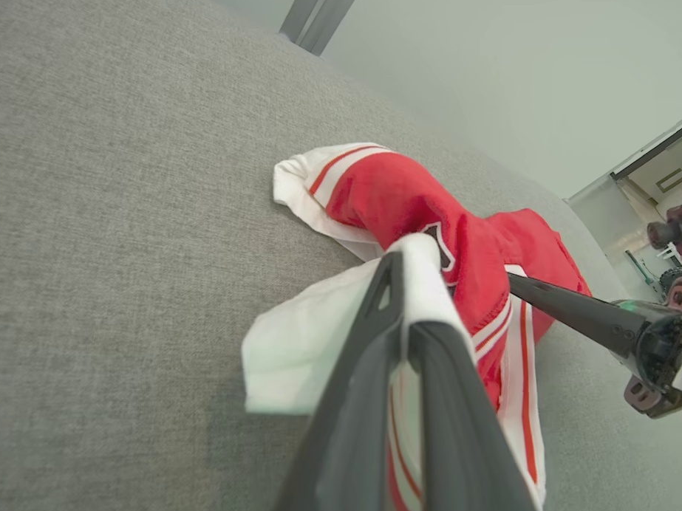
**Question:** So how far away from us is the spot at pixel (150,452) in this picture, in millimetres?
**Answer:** 129

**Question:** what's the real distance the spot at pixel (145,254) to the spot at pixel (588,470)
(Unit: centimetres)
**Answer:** 32.1

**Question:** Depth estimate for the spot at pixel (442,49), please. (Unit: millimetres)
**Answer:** 649

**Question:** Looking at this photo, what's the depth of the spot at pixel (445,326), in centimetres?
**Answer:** 7.5

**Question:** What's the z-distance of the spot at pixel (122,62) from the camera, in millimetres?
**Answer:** 204

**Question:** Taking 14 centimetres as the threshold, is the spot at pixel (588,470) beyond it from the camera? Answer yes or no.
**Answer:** yes

